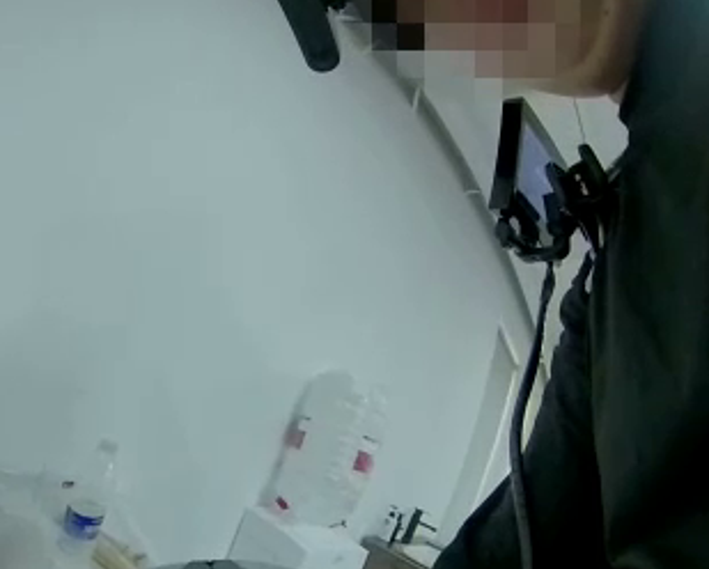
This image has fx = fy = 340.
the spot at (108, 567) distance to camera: 31.6 cm
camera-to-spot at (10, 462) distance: 38.7 cm
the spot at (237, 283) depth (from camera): 91.1 cm
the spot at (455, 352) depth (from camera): 208.5 cm
